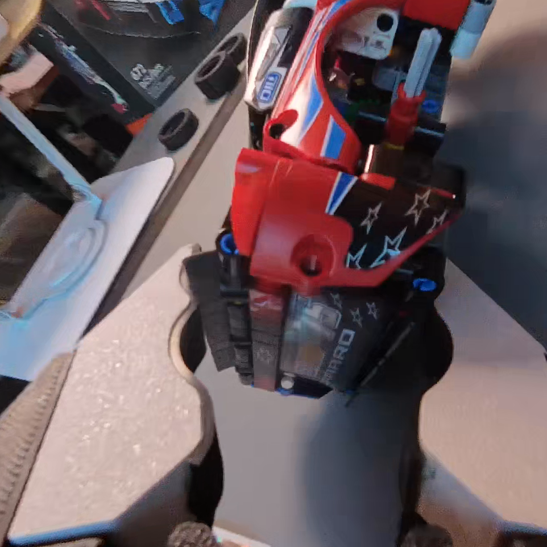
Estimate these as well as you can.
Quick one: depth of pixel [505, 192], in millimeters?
The depth is 198 millimeters.

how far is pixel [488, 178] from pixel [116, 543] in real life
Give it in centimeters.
My estimate is 20.7 centimeters.

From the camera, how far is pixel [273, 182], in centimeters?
About 9.1 centimeters.

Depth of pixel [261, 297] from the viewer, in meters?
Roughly 0.110 meters from the viewpoint.

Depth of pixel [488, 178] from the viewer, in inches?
About 8.2 inches from the camera.

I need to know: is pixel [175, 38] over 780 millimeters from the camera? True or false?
False.

